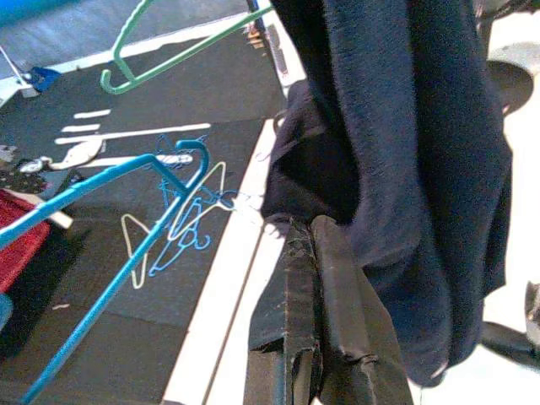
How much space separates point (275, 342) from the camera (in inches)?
2.50

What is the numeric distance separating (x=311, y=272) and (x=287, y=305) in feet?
0.036

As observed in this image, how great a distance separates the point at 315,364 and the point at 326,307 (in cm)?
1.0

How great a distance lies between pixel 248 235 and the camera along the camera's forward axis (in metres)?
1.111

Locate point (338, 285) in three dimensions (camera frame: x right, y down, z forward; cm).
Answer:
(1.3, 1.7, 6.9)

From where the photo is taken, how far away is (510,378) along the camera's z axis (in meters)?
0.684

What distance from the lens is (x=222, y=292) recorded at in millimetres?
1024

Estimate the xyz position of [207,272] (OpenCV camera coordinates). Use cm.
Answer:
(-20.5, 21.9, 107.9)

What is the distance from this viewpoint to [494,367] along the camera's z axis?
703 millimetres

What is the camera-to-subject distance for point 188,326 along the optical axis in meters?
0.991

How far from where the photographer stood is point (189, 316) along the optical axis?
1006mm

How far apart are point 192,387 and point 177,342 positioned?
13.2 cm

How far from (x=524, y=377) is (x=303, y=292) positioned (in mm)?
845

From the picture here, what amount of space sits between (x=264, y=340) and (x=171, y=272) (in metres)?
1.124

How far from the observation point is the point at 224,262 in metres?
1.082

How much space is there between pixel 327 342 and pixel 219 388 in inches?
36.35

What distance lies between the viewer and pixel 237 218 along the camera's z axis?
1.172 meters

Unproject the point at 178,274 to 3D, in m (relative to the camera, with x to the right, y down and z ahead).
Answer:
(-0.305, 0.233, 1.106)
